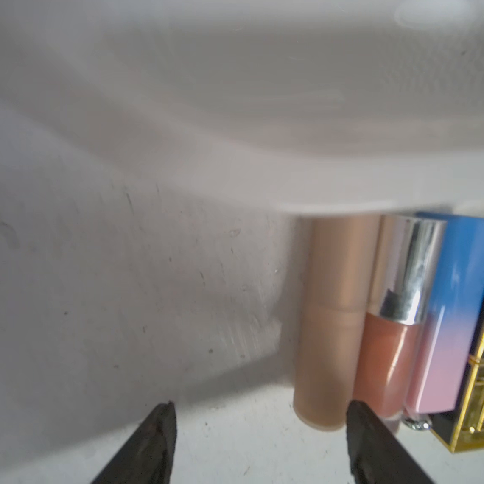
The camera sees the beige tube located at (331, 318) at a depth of 9.8cm.
